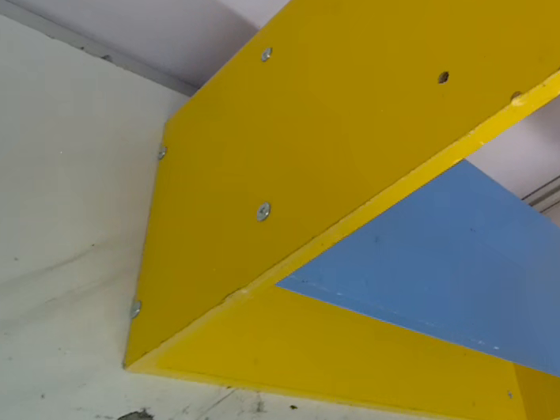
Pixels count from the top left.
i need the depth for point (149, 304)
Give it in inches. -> ~15.6 in.
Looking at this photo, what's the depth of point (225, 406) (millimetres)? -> ~424 mm.
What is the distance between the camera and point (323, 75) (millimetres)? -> ~325 mm.
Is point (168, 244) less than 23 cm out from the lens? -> No.
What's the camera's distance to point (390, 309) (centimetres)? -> ~35.0 cm.
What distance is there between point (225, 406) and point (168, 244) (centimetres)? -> ~11.6 cm.
